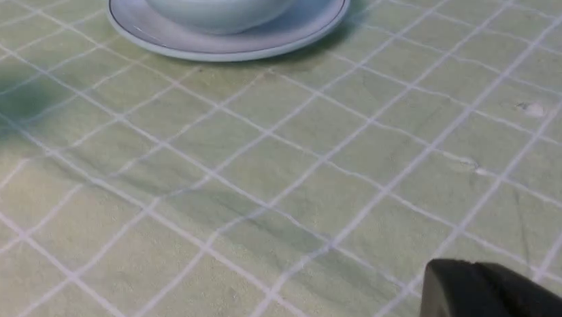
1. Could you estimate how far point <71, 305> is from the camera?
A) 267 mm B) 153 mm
A
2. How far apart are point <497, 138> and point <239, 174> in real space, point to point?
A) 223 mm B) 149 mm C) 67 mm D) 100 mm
B
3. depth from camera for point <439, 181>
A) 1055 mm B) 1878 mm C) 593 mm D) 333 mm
D
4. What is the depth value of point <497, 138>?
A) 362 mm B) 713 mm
A
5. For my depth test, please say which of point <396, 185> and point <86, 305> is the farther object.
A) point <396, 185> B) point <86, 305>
A
